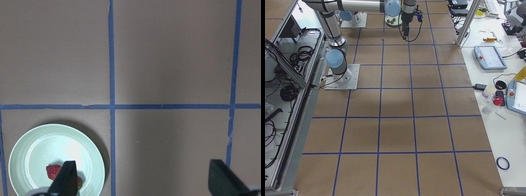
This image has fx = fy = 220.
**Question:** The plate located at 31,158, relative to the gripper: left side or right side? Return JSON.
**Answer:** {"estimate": "left"}

